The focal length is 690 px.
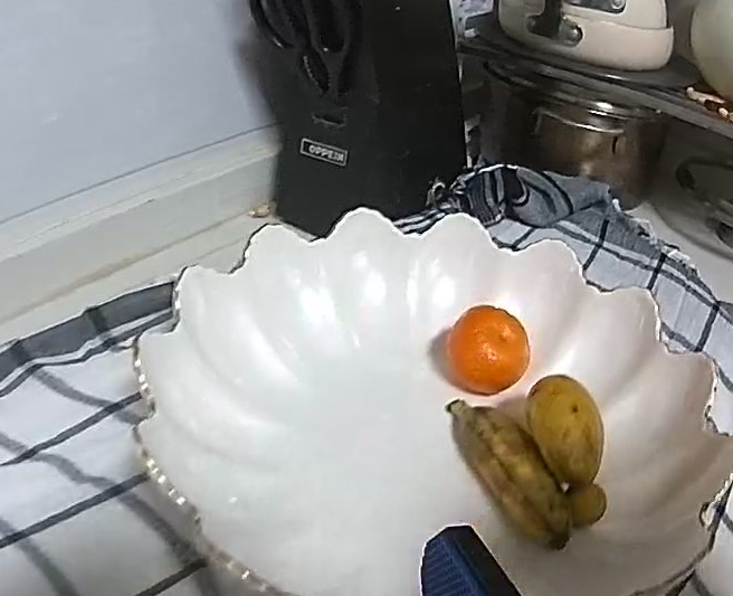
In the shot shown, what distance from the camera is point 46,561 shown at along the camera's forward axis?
0.270m

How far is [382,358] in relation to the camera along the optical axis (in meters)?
0.401

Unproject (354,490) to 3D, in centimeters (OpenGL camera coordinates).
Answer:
(-0.4, -9.2, -32.4)

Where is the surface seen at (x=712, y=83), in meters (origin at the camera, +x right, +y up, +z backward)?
(0.332, 0.197, -0.563)

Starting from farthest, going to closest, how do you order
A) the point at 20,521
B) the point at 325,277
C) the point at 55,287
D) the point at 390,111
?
the point at 390,111
the point at 55,287
the point at 325,277
the point at 20,521

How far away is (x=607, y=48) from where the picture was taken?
0.561 m

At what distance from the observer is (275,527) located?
294mm

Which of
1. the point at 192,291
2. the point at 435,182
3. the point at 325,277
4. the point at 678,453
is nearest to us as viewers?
the point at 678,453

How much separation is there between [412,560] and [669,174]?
574 mm

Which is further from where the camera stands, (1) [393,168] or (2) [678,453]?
(1) [393,168]

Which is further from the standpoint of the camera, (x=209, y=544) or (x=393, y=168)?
(x=393, y=168)

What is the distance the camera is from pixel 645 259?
534mm

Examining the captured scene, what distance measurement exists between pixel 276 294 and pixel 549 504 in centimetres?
18.9

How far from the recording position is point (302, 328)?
39.2 centimetres

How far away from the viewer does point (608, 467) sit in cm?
33.8

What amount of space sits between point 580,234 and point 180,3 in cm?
36.5

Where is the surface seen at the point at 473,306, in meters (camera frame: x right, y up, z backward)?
(0.066, -0.005, -0.421)

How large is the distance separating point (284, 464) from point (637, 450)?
0.186 m

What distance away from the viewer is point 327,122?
49.8cm

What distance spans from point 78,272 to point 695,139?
2.047 ft

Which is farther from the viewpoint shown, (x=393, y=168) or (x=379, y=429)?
(x=393, y=168)

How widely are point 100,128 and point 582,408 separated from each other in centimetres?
35.4

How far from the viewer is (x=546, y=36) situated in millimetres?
580
